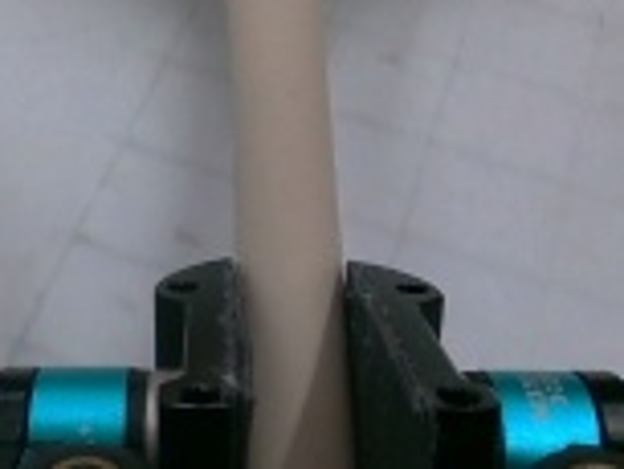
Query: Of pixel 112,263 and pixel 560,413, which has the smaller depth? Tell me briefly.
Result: Closer: pixel 560,413
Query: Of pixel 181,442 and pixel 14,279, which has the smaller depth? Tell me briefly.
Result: Closer: pixel 181,442
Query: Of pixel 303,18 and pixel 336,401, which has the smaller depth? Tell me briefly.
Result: Closer: pixel 336,401
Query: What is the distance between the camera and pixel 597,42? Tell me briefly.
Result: 17.2 cm or so.
